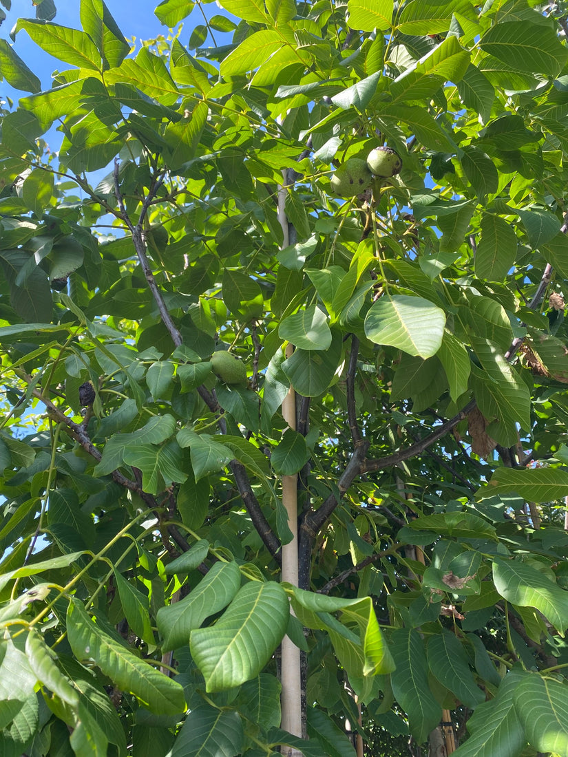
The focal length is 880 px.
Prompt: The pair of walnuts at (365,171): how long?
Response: 3.9 inches

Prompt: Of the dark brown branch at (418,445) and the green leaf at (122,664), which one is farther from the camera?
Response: The dark brown branch

